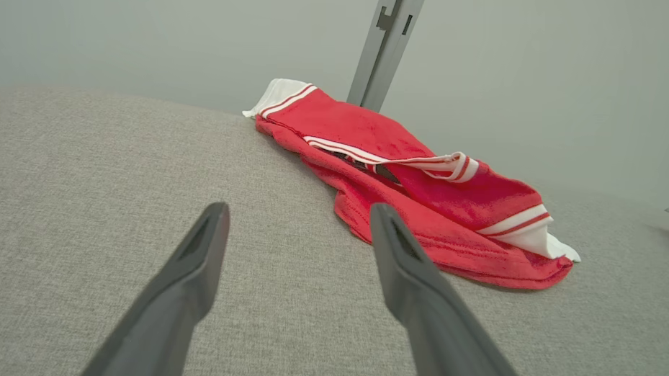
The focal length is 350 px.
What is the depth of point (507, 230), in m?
0.274
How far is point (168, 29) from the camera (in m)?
0.626
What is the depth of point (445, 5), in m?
0.632
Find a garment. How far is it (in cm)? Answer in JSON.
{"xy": [472, 212], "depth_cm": 28.5}
